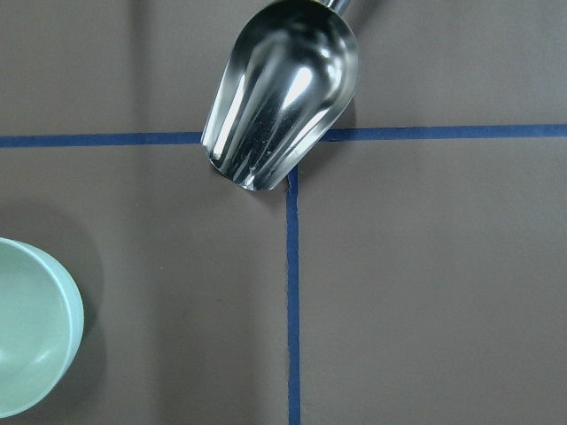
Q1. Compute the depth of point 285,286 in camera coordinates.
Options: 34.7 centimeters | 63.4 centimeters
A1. 34.7 centimeters

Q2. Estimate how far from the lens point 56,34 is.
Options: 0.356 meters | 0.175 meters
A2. 0.356 meters

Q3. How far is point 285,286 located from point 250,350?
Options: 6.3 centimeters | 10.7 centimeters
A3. 6.3 centimeters

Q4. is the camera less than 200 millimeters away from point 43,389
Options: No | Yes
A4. No

